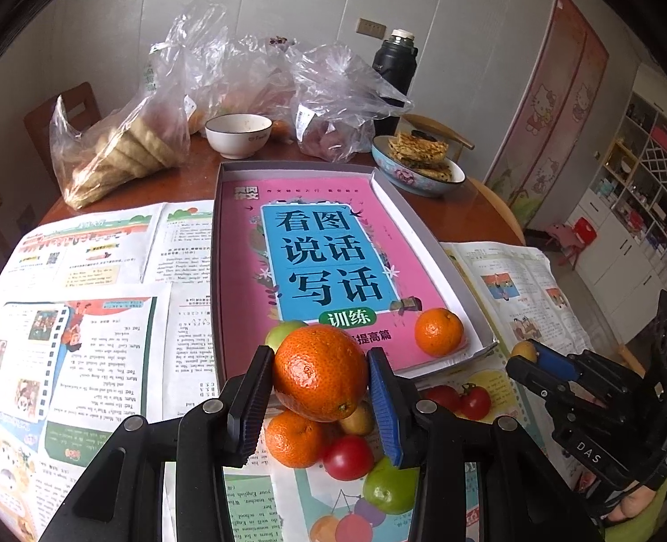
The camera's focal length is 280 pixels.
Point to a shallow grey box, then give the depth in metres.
(423, 227), 0.308 meters
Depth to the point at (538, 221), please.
I'd estimate 2.019 meters.
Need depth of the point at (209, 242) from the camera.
Its depth is about 0.273 meters.
